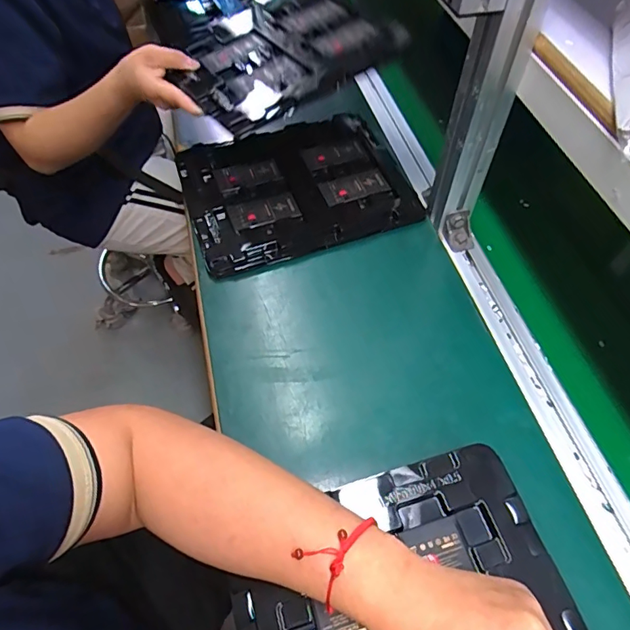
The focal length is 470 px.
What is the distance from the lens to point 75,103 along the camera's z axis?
2.177 feet

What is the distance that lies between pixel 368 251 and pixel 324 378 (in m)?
0.178

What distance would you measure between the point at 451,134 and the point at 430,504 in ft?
1.210

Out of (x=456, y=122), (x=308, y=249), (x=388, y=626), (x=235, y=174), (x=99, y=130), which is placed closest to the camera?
(x=388, y=626)

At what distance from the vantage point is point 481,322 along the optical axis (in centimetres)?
51.7

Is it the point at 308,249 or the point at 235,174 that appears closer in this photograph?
the point at 308,249

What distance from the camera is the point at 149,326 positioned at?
1.340 m

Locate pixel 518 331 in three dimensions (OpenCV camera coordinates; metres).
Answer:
(0.223, 0.018, 0.517)

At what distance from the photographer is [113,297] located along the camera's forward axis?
1.290 m

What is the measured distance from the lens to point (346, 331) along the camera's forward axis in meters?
0.508

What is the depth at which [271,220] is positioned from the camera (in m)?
0.585

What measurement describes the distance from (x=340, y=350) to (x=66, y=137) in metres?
0.524

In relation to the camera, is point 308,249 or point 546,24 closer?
point 546,24

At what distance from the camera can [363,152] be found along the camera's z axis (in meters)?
0.645

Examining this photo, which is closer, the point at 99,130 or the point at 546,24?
the point at 546,24

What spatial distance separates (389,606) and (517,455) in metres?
0.234

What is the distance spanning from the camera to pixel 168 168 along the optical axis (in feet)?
3.248

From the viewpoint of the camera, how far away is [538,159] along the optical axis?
618 mm

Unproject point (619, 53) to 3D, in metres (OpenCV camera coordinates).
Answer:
(0.237, -0.204, 0.366)

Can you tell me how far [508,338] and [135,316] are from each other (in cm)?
109.2

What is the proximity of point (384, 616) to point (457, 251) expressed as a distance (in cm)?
41.8

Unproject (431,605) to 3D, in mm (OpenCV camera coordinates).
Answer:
(65, 162, 262)

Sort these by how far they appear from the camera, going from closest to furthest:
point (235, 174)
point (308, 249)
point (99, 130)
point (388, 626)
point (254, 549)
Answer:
point (388, 626) → point (254, 549) → point (308, 249) → point (235, 174) → point (99, 130)
